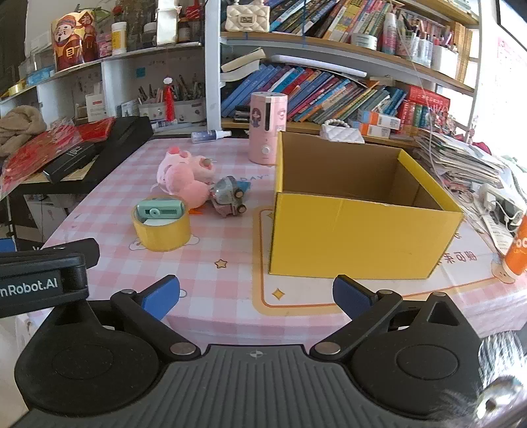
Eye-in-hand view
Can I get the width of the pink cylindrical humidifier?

Somewhere near 8.1 cm.

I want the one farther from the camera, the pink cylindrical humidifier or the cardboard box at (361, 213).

Looks like the pink cylindrical humidifier.

